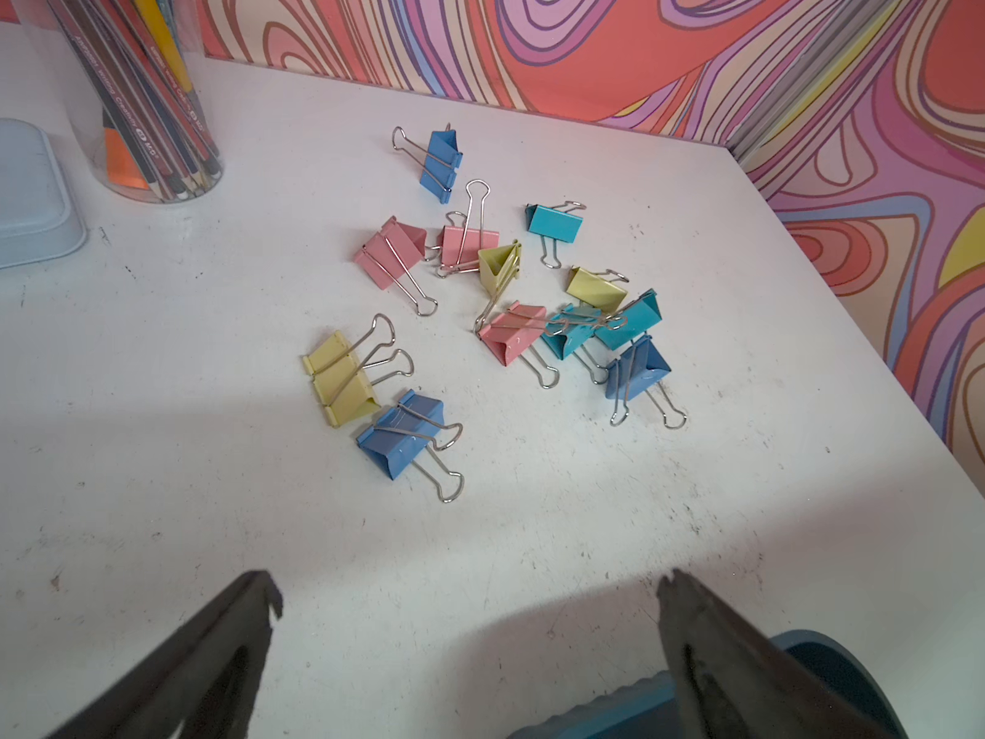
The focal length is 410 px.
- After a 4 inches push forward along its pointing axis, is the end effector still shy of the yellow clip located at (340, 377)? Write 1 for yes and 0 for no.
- 1
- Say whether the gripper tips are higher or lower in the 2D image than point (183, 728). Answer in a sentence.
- The gripper tips are higher in the 2D image.
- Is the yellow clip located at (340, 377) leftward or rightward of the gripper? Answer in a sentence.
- From the hand's current position, the yellow clip located at (340, 377) is to the left.
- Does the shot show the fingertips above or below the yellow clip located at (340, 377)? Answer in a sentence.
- The fingertips appear below the yellow clip located at (340, 377) in the shot.
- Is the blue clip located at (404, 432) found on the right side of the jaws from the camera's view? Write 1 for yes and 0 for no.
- 0
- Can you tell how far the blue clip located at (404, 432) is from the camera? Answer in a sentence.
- The photo places the blue clip located at (404, 432) at a depth of 10.0 inches.
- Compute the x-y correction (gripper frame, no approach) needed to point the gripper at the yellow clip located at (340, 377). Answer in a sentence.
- The sideways and vertical offset from the gripper's axis to the yellow clip located at (340, 377) is 3.1 inches left and 1.6 inches down.
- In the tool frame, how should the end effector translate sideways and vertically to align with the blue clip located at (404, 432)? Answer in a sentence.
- To line the gripper up with the blue clip located at (404, 432) in its own frame, it should move 1.4 inches left and 2.4 inches down.
